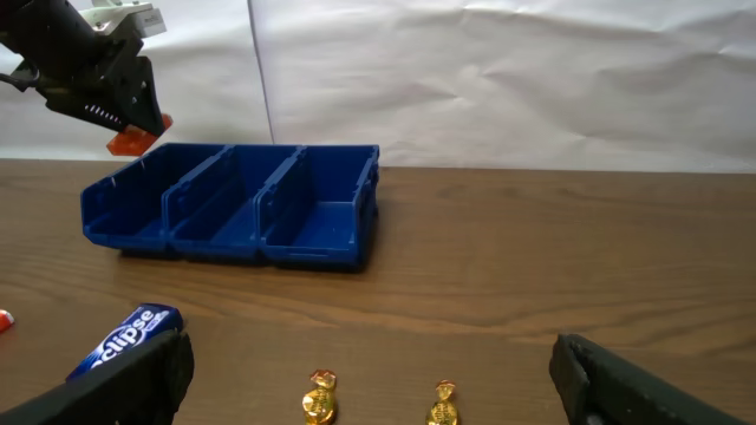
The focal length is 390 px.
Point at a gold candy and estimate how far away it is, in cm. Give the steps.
Location: (319, 401)
Endpoints: (304, 397), (334, 397)
Apparent span = 334 - 304 = 30 px
Real span: about 2.1 cm
Depth = focal length * real span / apparent span = 390 * 2.1 / 30 = 27.3 cm
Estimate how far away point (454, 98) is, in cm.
54.3
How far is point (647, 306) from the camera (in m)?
0.33
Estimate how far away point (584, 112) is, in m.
0.52
